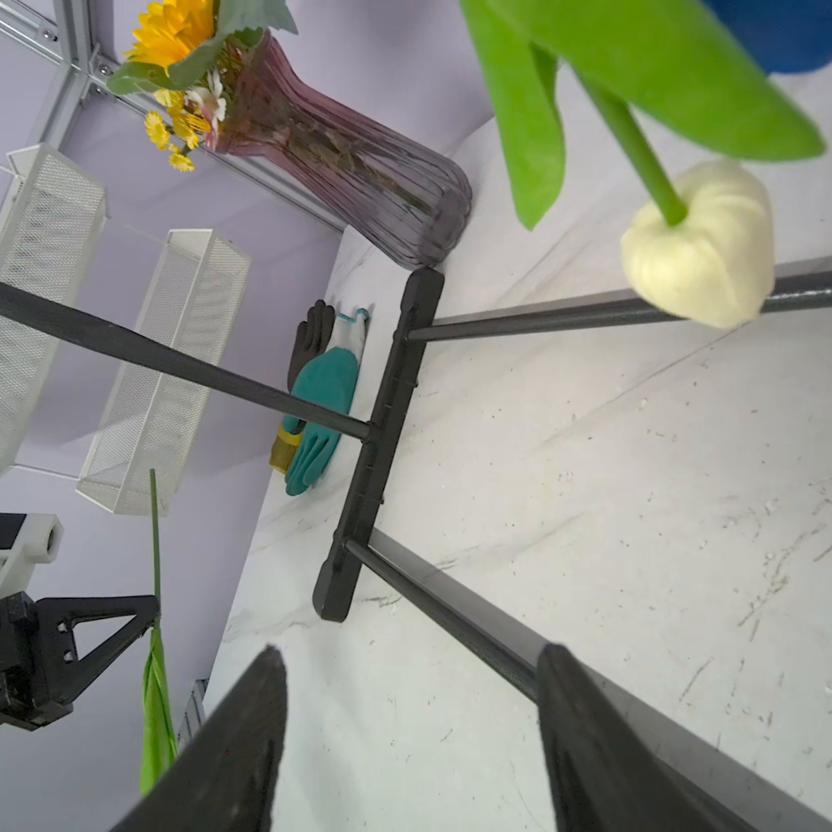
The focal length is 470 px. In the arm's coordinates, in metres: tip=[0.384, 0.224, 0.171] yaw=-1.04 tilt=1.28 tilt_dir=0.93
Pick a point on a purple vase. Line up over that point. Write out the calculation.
Purple vase: at (389, 186)
Where the gripper would land: (747, 716)
Gap right in the picture ≈ -0.108 m
Gap up in the picture ≈ 0.373 m
Picture right, in the arm's axes = (cos(yaw), sin(yaw)) = (cos(-1.04), sin(-1.04)) = (0.506, -0.862)
Picture up, in the arm's axes = (-sin(yaw), cos(yaw)) = (0.862, 0.506)
Move = gap right × picture right + gap up × picture up = -0.108 × (0.506, -0.862) + 0.373 × (0.862, 0.506) = (0.267, 0.282) m
New position = tip + move = (0.384, 0.224) + (0.267, 0.282) = (0.651, 0.506) m
Length of the move = √(0.267² + 0.282²) = 0.388 m
Lined up to begin with (within 0.02 m)? 0.388 ≥ 0.02, so no
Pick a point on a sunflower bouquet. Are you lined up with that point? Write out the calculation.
Sunflower bouquet: at (195, 39)
Where the gripper would land: (747, 716)
Gap right in the picture ≈ -0.088 m
Gap up in the picture ≈ 0.336 m
Picture right, in the arm's axes = (cos(yaw), sin(yaw)) = (cos(-1.04), sin(-1.04)) = (0.506, -0.862)
Picture up, in the arm's axes = (-sin(yaw), cos(yaw)) = (0.862, 0.506)
Move = gap right × picture right + gap up × picture up = -0.088 × (0.506, -0.862) + 0.336 × (0.862, 0.506) = (0.245, 0.246) m
New position = tip + move = (0.384, 0.224) + (0.245, 0.246) = (0.629, 0.470) m
Length of the move = √(0.245² + 0.246²) = 0.347 m
Lined up (within 0.02 m)? 0.347 ≥ 0.02, so no
